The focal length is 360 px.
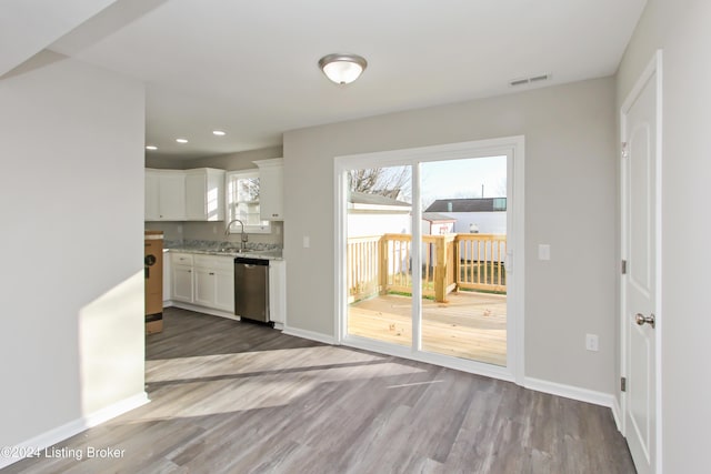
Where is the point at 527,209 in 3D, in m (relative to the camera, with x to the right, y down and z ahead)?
(1.43, -0.23, 3.02)

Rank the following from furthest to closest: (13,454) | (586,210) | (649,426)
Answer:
(586,210), (13,454), (649,426)

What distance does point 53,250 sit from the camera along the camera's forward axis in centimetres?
227

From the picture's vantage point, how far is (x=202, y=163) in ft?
20.8

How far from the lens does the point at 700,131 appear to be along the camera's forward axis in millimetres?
1176

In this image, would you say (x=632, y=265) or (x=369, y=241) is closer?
(x=632, y=265)

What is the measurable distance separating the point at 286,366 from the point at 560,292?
251cm

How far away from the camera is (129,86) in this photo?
2.68 meters

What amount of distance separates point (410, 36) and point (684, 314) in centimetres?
191

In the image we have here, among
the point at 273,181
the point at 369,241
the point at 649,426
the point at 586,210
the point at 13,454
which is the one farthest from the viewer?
the point at 273,181

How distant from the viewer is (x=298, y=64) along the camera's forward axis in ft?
8.34

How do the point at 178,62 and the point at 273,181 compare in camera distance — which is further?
the point at 273,181

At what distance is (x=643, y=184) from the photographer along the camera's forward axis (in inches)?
74.8

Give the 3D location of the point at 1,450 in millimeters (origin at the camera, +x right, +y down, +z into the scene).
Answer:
(-2015, 1215, 2059)

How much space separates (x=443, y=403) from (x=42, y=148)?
3.22 meters

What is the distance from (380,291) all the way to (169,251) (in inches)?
146

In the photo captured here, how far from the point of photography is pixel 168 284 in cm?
579

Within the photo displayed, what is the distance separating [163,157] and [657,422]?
6.83 metres

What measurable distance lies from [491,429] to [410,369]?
1061 millimetres

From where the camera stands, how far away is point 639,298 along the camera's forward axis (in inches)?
79.7

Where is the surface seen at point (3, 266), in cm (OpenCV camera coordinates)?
(-202, 17, 207)

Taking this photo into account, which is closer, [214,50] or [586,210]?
[214,50]

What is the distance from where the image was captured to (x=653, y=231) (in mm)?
1675
